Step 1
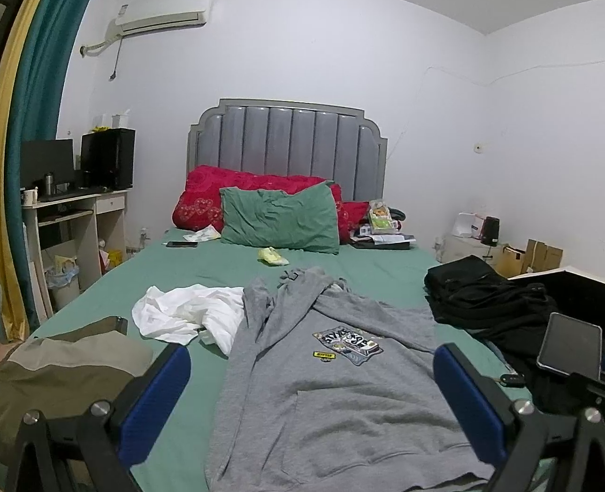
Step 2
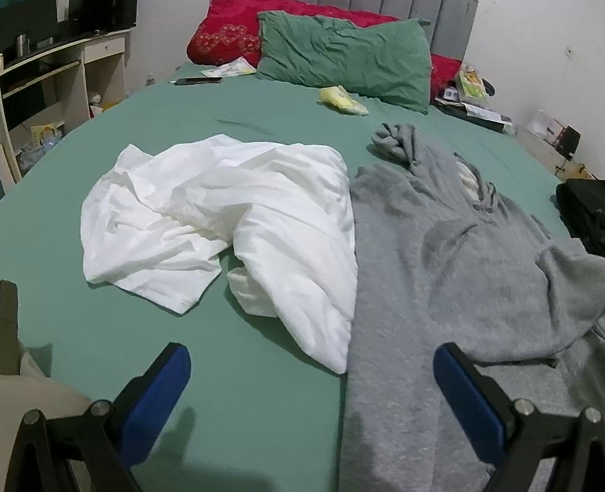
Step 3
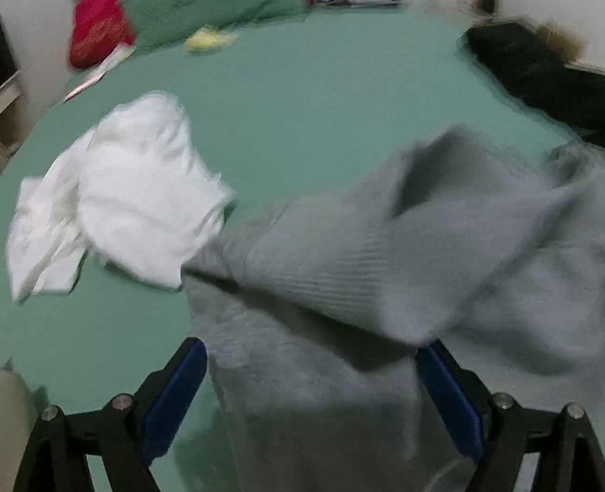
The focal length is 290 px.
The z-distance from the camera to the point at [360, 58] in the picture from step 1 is 201 centimeters.
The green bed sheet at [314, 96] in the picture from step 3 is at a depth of 37 centimeters.
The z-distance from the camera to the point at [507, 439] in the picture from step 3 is 5 centimeters.
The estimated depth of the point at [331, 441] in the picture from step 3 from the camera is 13 centimeters.
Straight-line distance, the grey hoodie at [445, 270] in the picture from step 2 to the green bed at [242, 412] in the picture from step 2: 26 centimeters.
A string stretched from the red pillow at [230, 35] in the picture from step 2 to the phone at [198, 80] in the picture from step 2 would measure 34 centimeters.
